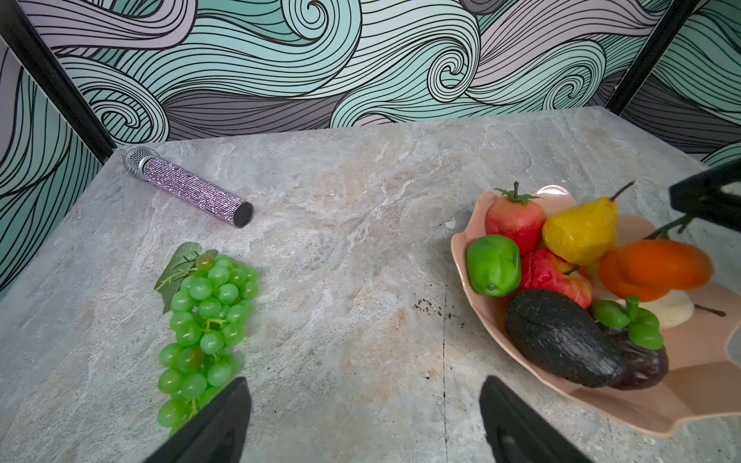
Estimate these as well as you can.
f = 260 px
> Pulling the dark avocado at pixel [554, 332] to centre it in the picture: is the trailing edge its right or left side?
Right.
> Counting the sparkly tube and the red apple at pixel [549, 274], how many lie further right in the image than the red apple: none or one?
None.
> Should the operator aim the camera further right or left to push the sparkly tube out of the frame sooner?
Right.
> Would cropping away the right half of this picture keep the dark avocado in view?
No.
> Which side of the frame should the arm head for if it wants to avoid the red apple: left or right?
Left.
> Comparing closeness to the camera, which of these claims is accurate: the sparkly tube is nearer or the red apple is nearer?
The red apple is nearer.
